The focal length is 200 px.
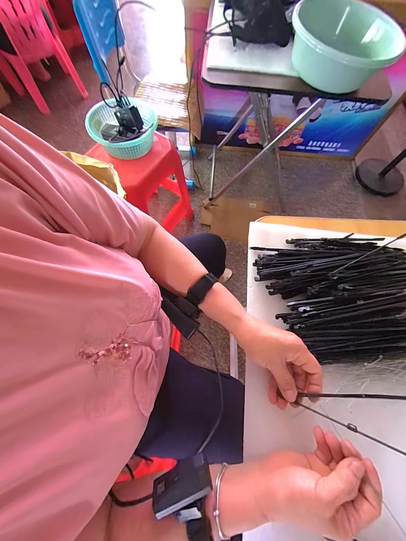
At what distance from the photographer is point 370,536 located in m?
0.25

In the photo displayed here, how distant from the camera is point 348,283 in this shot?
0.32m

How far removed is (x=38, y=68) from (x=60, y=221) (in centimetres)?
256.8

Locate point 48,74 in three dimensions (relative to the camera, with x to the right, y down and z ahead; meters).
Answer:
(-1.345, -1.697, 1.770)

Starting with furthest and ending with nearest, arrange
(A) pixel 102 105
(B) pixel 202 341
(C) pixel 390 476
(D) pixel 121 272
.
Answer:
1. (B) pixel 202 341
2. (A) pixel 102 105
3. (C) pixel 390 476
4. (D) pixel 121 272

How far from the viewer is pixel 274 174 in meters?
1.37

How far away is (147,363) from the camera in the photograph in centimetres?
24.5

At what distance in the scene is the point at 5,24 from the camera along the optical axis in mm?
1262

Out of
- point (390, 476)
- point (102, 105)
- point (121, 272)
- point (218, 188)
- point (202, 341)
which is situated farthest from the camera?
point (218, 188)

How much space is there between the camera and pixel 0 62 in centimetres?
143.8

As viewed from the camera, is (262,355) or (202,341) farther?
(202,341)

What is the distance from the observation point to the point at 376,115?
1.17 meters

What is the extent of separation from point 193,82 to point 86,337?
120.3cm

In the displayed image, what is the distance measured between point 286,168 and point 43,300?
1.60 meters

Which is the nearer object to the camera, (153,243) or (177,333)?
(153,243)

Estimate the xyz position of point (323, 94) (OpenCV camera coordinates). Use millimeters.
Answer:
(390, -569, 658)

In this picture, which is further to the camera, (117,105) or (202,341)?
(202,341)

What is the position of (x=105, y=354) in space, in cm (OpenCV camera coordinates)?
(-9.8, 8.4, 20.5)

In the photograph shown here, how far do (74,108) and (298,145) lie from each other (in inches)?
70.79

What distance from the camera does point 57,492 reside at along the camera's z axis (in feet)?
0.53

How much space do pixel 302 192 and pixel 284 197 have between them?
125mm

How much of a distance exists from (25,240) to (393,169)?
190.2 cm

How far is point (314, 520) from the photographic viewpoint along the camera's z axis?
210 mm
